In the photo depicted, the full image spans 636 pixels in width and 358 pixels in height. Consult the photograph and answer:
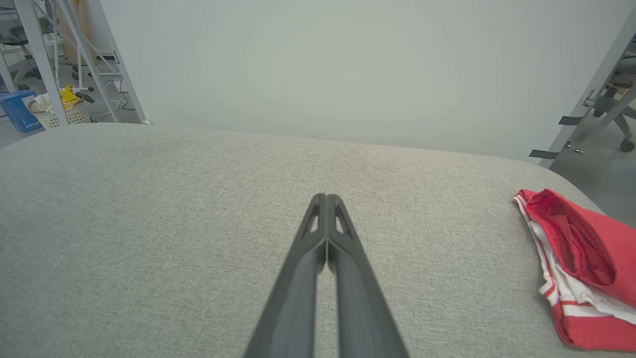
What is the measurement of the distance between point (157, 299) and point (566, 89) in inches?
31.92

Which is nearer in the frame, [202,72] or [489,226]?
[489,226]

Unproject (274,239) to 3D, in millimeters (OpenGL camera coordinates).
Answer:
(-45, -65, -260)

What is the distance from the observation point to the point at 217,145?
0.430m

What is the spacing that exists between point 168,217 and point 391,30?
545 millimetres

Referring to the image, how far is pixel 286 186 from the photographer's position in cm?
33.1

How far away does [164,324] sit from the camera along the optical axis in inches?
7.73

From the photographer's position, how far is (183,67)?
0.669m

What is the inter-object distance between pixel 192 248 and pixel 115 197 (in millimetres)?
151

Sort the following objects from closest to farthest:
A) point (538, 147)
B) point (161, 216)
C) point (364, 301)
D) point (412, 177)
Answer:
point (364, 301) → point (161, 216) → point (412, 177) → point (538, 147)

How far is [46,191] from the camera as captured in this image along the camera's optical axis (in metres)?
0.319

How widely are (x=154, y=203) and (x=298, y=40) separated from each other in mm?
470

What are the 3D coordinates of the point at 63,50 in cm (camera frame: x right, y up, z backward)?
(-228.7, 115.3, -207.6)

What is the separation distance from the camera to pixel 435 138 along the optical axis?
2.096ft

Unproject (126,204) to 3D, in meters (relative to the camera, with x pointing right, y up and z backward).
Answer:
(-0.237, -0.032, -0.299)

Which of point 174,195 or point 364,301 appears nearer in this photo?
point 364,301

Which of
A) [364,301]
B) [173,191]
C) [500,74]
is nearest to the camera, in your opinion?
[364,301]

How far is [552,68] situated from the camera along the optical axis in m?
0.493

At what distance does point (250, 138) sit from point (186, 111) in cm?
42.1

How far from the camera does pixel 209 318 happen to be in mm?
201

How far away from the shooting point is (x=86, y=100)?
1.359 metres

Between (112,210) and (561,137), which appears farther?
(561,137)

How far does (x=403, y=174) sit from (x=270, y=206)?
20.5cm
